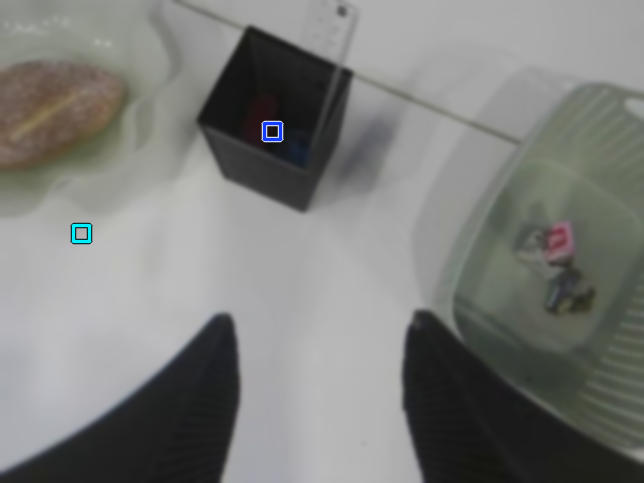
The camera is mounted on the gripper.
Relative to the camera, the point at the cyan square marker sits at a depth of 0.38 meters.
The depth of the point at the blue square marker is 0.36 meters.
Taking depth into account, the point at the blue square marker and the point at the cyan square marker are 0.16 meters apart.
